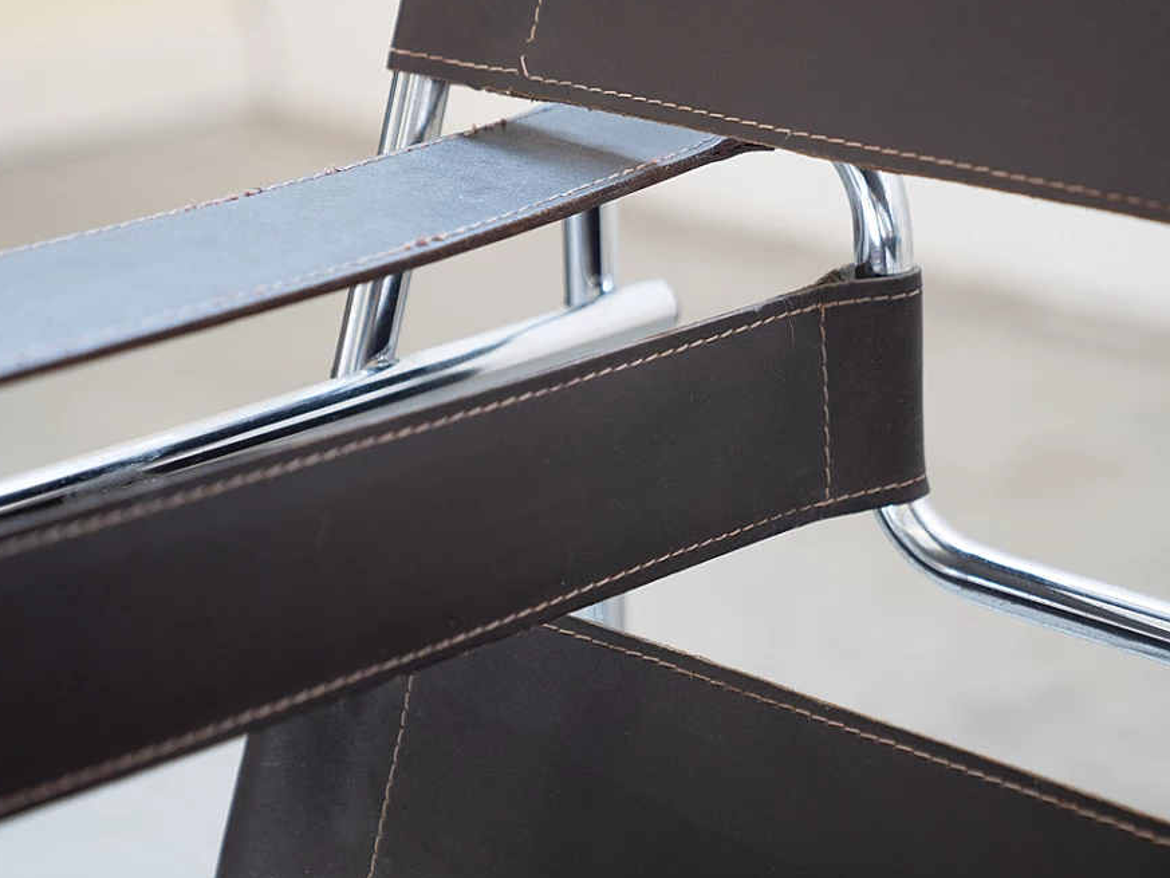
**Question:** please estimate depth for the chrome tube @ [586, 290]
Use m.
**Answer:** 1.117

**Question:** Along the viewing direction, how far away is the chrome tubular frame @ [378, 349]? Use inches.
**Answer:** 41.2

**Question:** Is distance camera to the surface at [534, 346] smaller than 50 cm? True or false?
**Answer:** false

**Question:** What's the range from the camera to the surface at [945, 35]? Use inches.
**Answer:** 36.0

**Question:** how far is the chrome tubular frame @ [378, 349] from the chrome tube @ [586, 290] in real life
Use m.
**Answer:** 0.112

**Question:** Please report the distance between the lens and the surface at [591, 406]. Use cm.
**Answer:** 90.0

